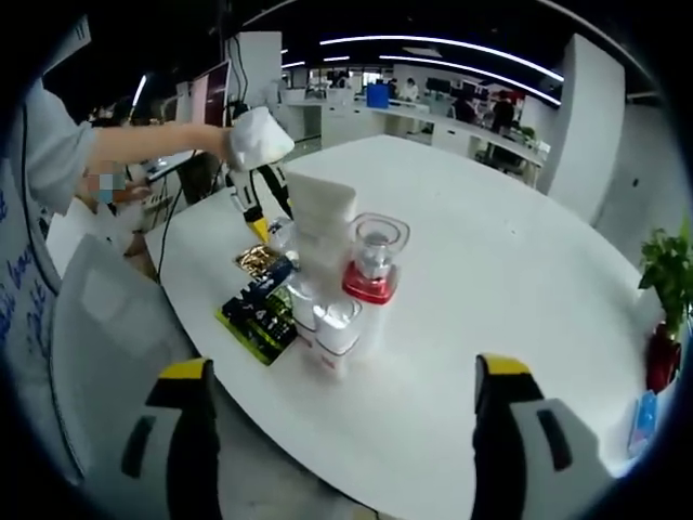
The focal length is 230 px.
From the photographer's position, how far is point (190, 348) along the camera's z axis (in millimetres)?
238

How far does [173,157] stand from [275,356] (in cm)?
58.4

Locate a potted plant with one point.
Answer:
[669, 287]

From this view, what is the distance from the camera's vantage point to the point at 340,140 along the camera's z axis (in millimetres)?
2642

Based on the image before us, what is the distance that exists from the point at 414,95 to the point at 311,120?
227.0 cm

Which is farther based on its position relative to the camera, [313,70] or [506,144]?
[313,70]

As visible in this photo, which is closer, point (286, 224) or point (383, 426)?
point (383, 426)

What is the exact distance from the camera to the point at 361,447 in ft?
0.542

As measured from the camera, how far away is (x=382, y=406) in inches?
7.82

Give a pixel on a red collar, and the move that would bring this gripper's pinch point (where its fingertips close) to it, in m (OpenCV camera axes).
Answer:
(369,288), offset (0.006, -0.035, 0.028)

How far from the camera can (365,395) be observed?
0.683 feet

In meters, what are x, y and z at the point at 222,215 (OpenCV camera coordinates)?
(-0.279, -0.102, 0.461)

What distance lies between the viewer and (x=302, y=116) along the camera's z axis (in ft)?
10.097

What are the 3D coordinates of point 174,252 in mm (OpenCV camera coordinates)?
(-339, -14, 363)

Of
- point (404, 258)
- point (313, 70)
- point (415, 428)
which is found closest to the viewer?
point (415, 428)

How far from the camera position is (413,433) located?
17.4 centimetres

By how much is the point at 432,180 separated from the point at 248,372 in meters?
0.666

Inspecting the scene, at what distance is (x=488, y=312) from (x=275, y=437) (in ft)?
1.051

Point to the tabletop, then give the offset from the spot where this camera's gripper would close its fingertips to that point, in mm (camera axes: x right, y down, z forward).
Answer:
(509, 281), offset (282, -17, 201)

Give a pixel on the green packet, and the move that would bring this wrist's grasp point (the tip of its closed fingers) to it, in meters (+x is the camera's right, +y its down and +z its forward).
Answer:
(258, 309), offset (-0.126, 0.010, 0.155)

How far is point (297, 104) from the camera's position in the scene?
273.7cm
